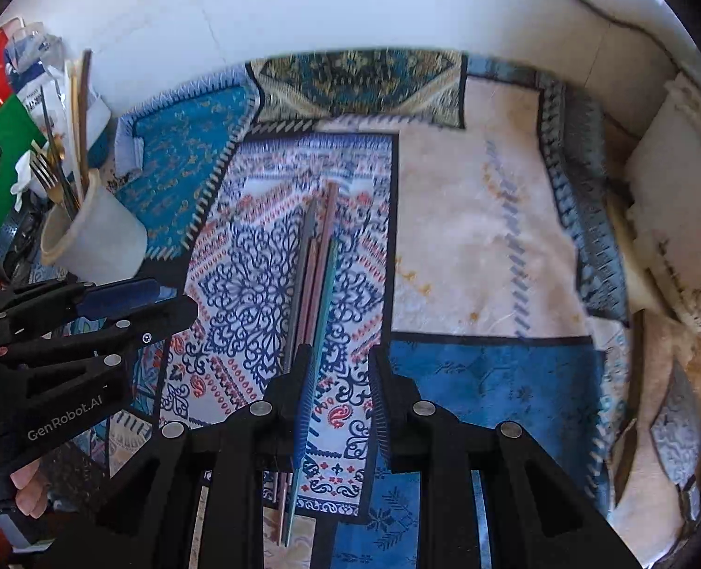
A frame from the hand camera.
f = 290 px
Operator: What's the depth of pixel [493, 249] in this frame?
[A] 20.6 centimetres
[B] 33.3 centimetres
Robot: A
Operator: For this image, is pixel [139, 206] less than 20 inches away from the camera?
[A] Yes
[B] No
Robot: A
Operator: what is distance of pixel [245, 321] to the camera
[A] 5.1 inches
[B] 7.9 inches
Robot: B
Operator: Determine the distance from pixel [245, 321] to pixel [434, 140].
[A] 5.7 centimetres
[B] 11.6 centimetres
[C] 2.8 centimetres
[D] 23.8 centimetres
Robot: D
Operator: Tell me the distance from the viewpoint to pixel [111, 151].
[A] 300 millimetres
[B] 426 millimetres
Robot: A
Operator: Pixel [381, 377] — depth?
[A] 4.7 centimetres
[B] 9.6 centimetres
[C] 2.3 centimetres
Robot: B
